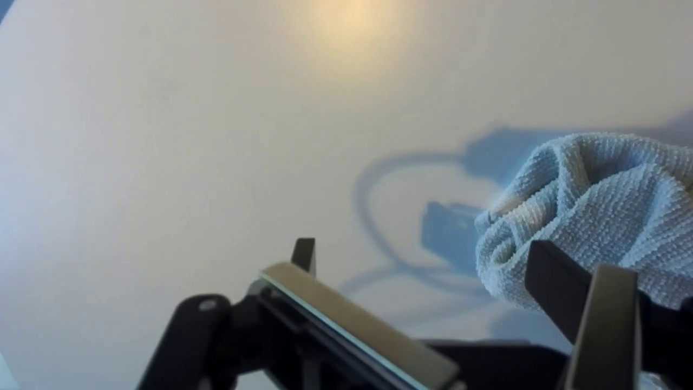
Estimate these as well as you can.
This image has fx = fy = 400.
- I want to know how far the spot at (287, 110) is from the camera.
- 35.3 centimeters
- Give me the range from the camera to the spot at (283, 171).
- 37.0 centimeters
- Could you estimate how far the spot at (135, 292) is from the camera?
- 44.4 centimeters
- Tell which is farther away: the spot at (301, 25) or the spot at (631, 222).
- the spot at (301, 25)
- Camera distance of the spot at (445, 216)?
- 34.8 centimeters
- How far away does the spot at (576, 72) sit from the point where this was shot?
- 29.4 centimeters
